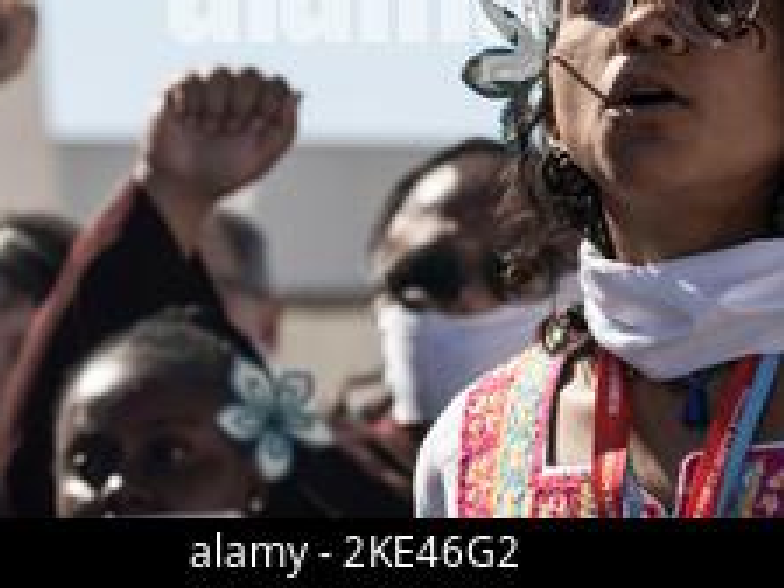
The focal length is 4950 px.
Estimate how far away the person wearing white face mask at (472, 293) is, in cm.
638.7
